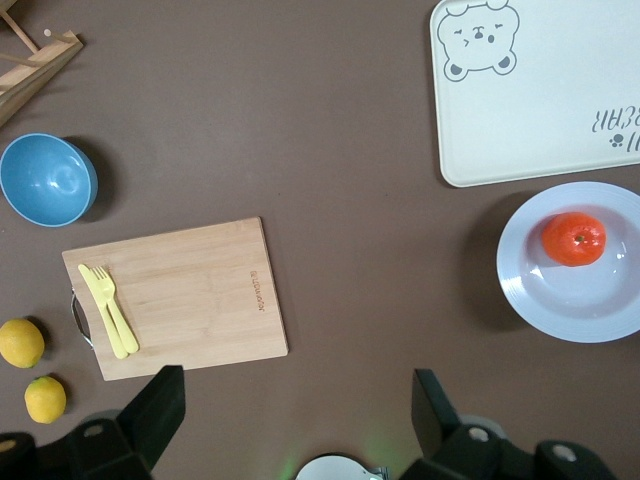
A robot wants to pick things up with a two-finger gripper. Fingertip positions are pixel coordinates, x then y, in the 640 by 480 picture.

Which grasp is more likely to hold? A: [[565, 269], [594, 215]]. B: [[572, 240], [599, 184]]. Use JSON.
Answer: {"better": "A", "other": "finger_hits_object"}

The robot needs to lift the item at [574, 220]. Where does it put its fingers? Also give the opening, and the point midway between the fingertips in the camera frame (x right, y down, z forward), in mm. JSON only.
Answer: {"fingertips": [[558, 265], [585, 211]], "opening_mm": 90, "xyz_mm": [380, -8, 588]}

